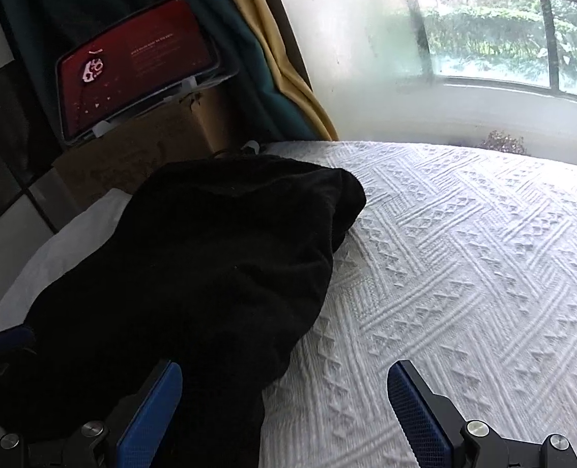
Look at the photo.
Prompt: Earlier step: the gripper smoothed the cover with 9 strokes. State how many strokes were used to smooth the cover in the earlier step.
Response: 9 strokes

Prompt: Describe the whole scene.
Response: A piece of black fabric lies on a bed-like surface with a pale, woven-patterned cover, and gripper fingers show at the bottom edge. Behind it are a brown box, a dark screen-like panel with a reddish tint, and dark green and yellow curtains. A window at the upper right lets in daylight, with greenery outside.

Prompt: Tell me how much more distant the point at 433,90 is than the point at 352,354.
Response: 20.9 centimeters

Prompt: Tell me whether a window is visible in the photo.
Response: Yes, a window is visible.

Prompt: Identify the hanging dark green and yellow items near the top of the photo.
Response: They are curtains.

